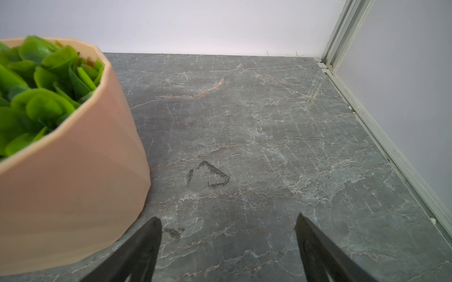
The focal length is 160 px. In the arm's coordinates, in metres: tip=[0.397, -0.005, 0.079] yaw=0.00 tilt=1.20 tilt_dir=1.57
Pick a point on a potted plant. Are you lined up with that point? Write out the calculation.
Potted plant: at (76, 181)
Going straight down, the gripper lands at: (227, 248)
Offset right in the image: about -0.078 m
Offset up in the image: about 0.011 m
Image right, in the arm's axes = (cos(yaw), sin(yaw)) = (cos(0.00), sin(0.00)) = (1.000, 0.000)
Image up, in the arm's axes = (-sin(yaw), cos(yaw)) = (0.000, 1.000)
Move = offset right * image right + offset up * image up = -0.078 * (1.000, 0.000) + 0.011 * (0.000, 1.000) = (-0.078, 0.011) m
New position = tip + move = (0.397, -0.005) + (-0.078, 0.011) = (0.319, 0.006) m
Distance to move = sqrt((-0.078)^2 + 0.011^2) = 0.079 m
Lined up (within 0.02 m)? 0.079 >= 0.02, so no
